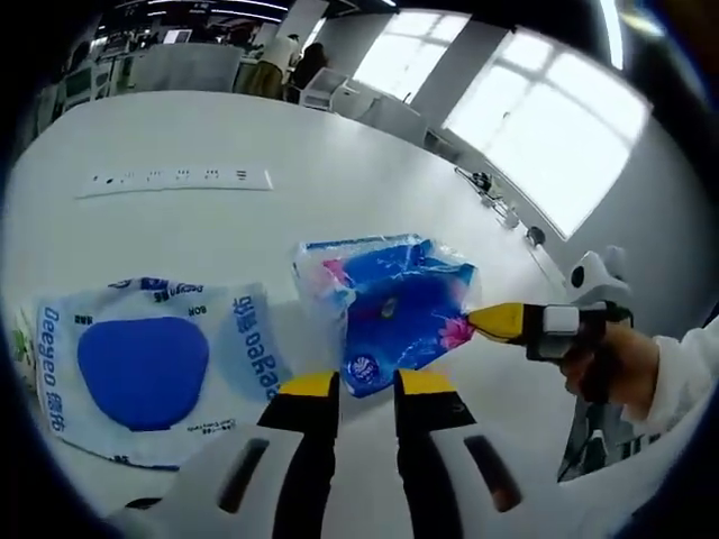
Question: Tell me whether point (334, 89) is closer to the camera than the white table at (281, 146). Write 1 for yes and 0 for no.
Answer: 0

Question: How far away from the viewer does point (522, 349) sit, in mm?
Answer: 315

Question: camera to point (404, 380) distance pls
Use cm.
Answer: 8.5

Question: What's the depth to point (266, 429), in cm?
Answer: 6.1

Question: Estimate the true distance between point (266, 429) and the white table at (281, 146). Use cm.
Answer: 44.0

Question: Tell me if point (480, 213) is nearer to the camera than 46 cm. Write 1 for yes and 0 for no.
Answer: 0

